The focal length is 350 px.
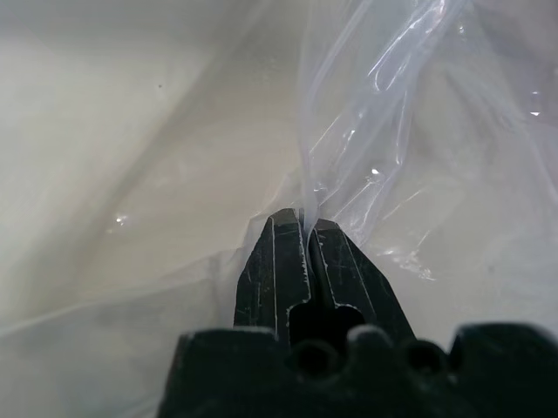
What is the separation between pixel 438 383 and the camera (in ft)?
0.165

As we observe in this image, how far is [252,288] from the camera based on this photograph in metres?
0.065

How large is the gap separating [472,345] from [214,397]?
4.1cm

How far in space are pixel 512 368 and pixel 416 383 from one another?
14 millimetres

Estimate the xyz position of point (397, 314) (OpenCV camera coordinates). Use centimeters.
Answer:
(2.1, 1.9, 6.1)

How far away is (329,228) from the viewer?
0.266 ft

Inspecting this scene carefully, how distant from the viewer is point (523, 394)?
46 mm

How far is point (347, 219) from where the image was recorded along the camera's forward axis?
11.0cm

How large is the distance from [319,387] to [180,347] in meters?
0.023

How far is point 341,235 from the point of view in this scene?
7.9 centimetres

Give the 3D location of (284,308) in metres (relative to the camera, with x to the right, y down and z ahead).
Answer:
(0.002, 0.017, 0.060)

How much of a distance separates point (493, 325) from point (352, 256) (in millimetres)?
27

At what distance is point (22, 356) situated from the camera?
120mm

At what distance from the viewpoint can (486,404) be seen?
0.045m

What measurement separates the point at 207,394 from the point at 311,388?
1.5 centimetres

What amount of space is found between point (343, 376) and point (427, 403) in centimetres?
1.2

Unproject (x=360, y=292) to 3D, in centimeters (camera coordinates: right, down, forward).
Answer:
(1.6, 1.6, 6.5)

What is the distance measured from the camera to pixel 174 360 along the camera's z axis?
2.17 inches
